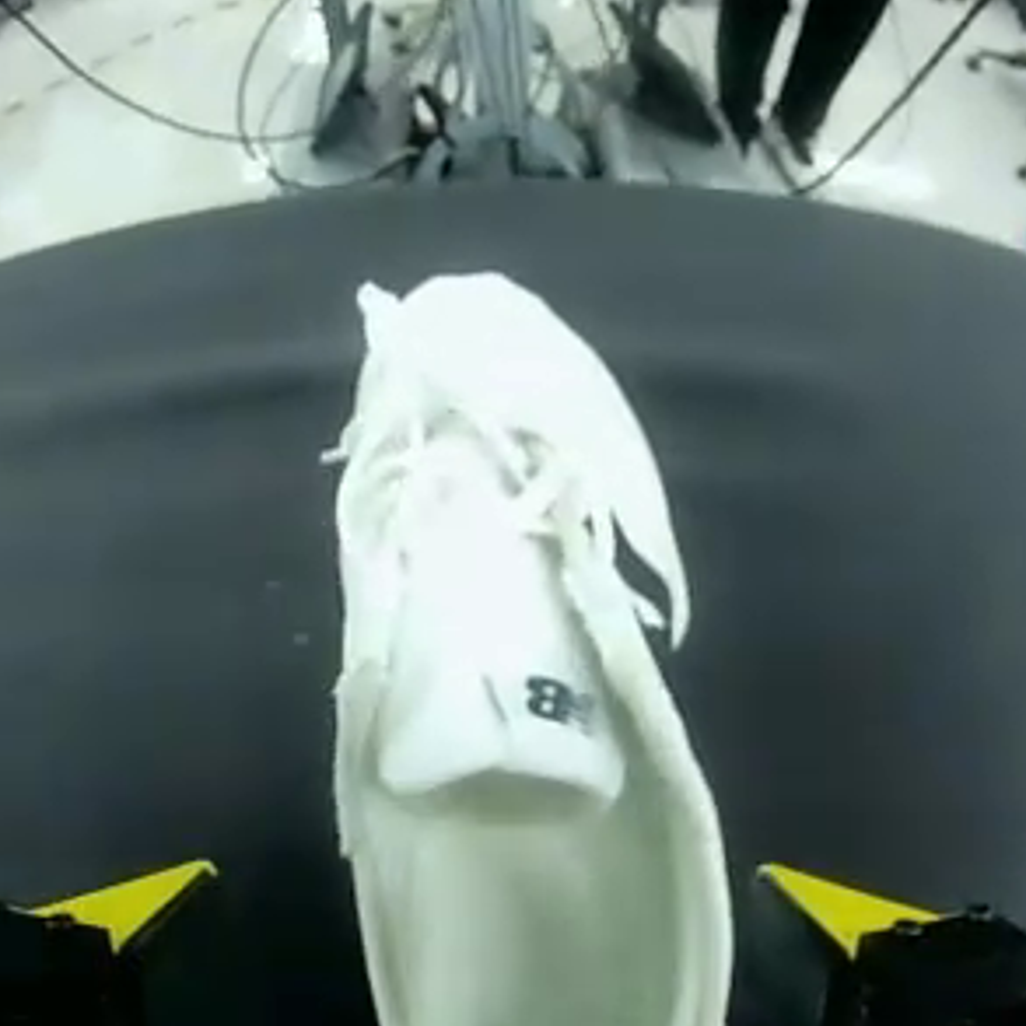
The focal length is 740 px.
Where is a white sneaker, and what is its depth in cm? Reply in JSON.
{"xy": [527, 810], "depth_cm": 13.6}
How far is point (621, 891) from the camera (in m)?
0.138
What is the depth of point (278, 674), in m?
0.251
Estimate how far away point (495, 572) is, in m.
0.153
